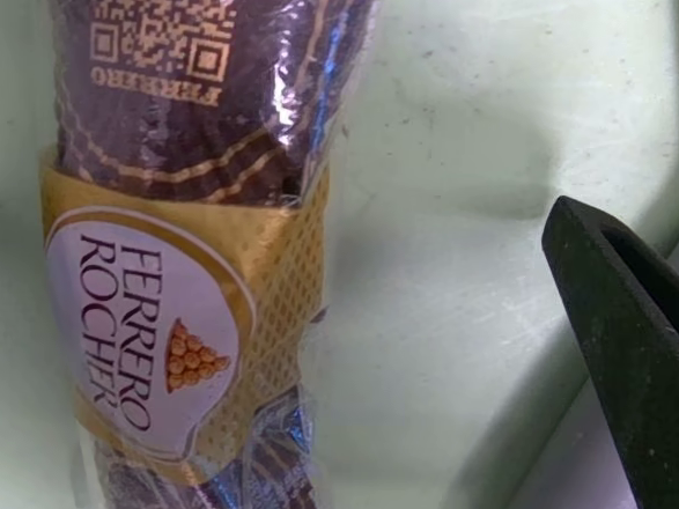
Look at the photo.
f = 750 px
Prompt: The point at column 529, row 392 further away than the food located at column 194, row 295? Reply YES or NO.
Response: YES

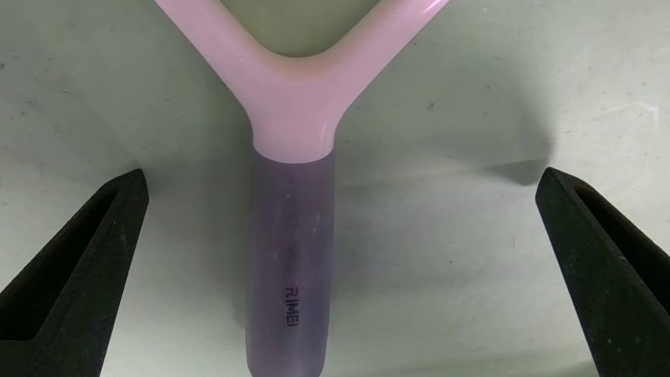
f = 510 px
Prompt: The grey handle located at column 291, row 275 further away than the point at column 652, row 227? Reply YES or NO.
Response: NO

